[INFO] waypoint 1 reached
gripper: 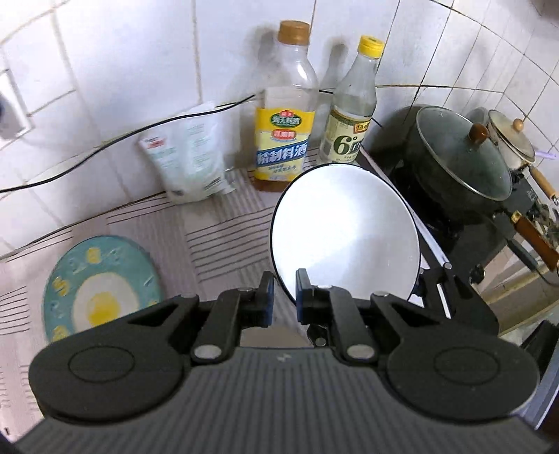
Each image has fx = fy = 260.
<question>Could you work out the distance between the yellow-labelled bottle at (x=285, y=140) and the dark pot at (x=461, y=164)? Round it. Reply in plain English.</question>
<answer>Just about 32 centimeters.</answer>
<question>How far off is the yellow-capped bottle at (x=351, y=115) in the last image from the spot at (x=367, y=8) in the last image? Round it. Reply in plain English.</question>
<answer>Looks like 18 centimeters.</answer>
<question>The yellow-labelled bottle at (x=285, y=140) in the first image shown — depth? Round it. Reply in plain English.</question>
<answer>Estimated at 34 centimeters.</answer>
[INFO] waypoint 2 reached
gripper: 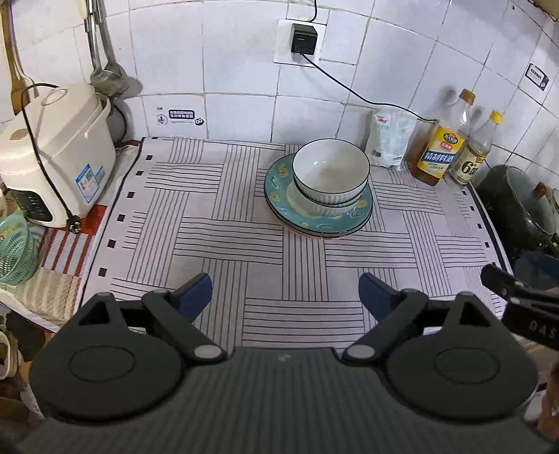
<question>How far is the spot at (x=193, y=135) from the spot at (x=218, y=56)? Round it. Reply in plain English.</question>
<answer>Close to 20 centimeters.</answer>
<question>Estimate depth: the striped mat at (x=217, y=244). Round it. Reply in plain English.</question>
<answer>44 centimeters, roughly.</answer>
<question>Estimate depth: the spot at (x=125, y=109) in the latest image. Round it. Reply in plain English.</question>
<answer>That's 47 centimeters.</answer>
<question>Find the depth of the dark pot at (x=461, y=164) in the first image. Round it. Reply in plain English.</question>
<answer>It's roughly 39 centimeters from the lens.</answer>
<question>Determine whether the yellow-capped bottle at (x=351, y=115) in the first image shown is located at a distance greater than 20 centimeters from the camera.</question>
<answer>yes</answer>
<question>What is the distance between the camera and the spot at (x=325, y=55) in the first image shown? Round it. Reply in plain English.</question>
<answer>33 centimeters or so.</answer>
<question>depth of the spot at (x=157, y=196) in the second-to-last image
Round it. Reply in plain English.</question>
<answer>The depth is 40 centimeters.</answer>
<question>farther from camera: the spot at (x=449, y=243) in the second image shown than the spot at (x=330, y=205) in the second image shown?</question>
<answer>yes</answer>
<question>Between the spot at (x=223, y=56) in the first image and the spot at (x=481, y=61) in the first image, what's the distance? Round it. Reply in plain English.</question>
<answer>Looks like 69 centimeters.</answer>
